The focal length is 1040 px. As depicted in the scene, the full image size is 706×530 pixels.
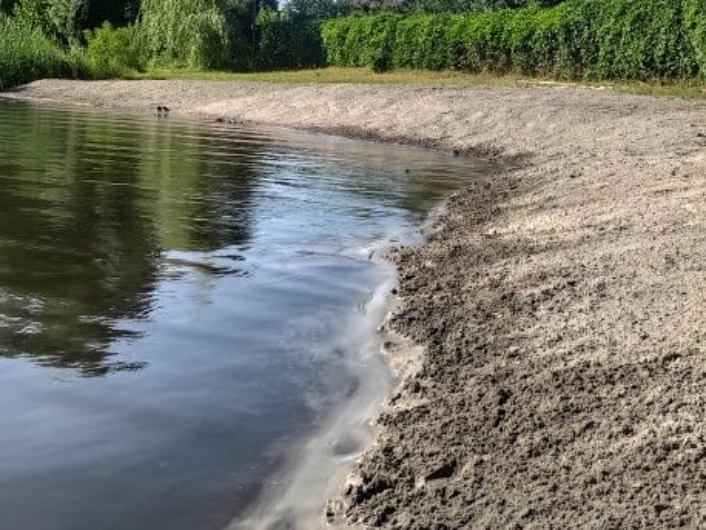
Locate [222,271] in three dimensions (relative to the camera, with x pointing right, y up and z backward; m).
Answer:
(-0.97, -0.04, -7.98)

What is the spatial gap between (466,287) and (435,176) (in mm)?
8194

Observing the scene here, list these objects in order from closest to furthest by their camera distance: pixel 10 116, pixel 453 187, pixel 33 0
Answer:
pixel 453 187, pixel 10 116, pixel 33 0

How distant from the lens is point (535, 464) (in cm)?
391

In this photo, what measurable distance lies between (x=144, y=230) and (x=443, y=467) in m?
6.24

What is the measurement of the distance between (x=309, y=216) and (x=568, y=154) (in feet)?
17.3

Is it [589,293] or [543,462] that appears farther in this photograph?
[589,293]

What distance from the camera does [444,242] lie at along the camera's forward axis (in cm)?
889

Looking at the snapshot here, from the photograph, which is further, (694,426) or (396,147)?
(396,147)

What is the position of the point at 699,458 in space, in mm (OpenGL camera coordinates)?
(1227, -684, -3661)

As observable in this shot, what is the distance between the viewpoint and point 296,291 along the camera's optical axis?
7.38 m

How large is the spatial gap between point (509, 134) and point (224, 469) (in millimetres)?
15698

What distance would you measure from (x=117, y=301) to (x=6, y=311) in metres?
0.70

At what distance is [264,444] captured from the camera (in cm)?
455

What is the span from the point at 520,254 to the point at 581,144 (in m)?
8.30

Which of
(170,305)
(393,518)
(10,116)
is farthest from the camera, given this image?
(10,116)

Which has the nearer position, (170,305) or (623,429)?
(623,429)

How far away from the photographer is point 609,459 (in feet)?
12.5

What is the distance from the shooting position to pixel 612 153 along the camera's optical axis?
13.0 m

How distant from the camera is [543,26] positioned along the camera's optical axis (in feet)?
106

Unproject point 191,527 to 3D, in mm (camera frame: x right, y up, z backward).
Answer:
(-555, -912, -3761)

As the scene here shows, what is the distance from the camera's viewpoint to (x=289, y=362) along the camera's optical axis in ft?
18.8

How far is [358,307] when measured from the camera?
6995mm
